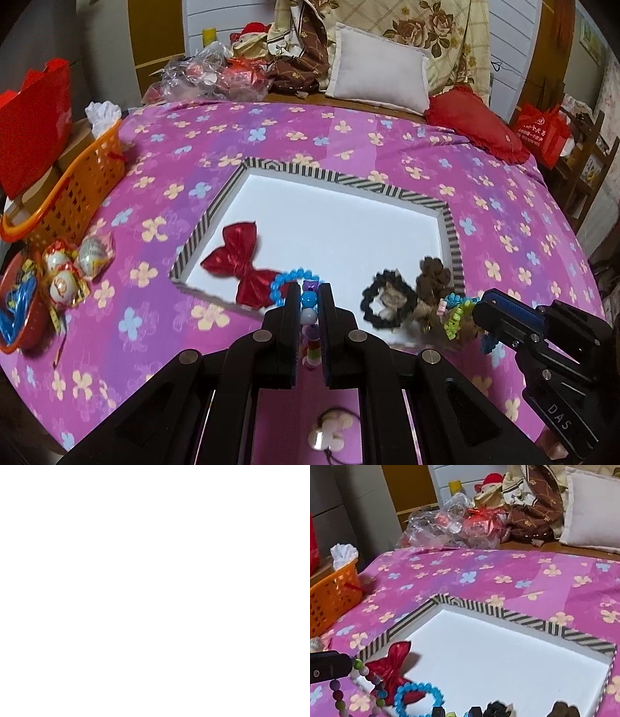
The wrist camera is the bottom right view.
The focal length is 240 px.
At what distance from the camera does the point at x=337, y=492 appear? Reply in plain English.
The camera is 127.6 cm from the point at x=337, y=492.
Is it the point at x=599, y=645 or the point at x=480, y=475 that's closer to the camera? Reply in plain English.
Pretty sure it's the point at x=599, y=645.
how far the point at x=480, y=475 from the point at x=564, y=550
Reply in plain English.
60.5 cm
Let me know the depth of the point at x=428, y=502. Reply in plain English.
About 133.0 cm.
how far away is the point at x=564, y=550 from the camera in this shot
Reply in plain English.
The point at x=564, y=550 sits about 78.1 cm away.
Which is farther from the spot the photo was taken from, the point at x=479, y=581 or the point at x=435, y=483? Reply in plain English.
I think the point at x=435, y=483.
